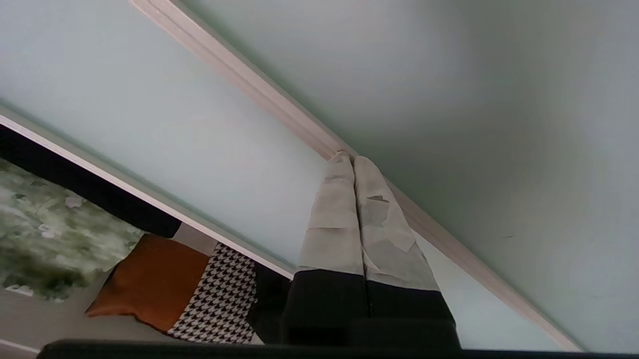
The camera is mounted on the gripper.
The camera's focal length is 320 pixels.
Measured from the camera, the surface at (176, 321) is 29.4 inches away.
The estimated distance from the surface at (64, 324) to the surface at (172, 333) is 8.6 inches.
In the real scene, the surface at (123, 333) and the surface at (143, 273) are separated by 5.2 inches, point to point.
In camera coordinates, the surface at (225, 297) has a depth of 32.7 inches.
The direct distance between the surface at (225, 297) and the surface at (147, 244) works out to 9.4 inches.
